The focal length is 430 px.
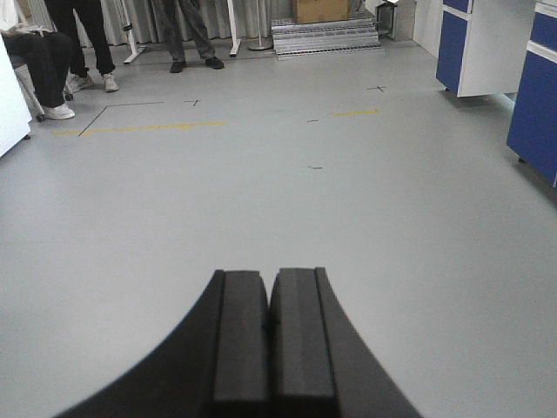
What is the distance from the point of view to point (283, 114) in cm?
274.1

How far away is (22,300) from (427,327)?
1290mm

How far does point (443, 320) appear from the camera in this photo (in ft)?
4.057

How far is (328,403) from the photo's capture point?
0.082 meters

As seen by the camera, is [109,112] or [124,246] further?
[109,112]

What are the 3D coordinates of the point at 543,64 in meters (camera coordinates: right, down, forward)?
(1.046, -0.472, 1.643)

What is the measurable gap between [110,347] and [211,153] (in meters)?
1.256

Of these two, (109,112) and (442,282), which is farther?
(109,112)

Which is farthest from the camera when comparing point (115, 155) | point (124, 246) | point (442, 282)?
point (115, 155)

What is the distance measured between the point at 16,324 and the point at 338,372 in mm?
1549

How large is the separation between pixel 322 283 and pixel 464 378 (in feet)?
3.793

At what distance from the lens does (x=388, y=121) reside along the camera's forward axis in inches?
98.83

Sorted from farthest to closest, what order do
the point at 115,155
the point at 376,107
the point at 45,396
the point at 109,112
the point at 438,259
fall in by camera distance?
the point at 109,112 → the point at 376,107 → the point at 115,155 → the point at 438,259 → the point at 45,396

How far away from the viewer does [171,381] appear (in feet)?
0.268

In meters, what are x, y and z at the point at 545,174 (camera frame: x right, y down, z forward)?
(1.075, -0.056, 1.679)

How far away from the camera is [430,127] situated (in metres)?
2.378

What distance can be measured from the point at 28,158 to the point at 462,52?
8.232 feet

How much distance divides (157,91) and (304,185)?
1904mm

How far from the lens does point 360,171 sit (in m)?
2.017

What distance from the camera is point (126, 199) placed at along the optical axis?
1.966 m

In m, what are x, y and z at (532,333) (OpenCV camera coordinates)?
(0.717, 0.393, 1.173)

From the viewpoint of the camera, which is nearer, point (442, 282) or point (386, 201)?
point (442, 282)

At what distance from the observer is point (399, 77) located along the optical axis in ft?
10.513
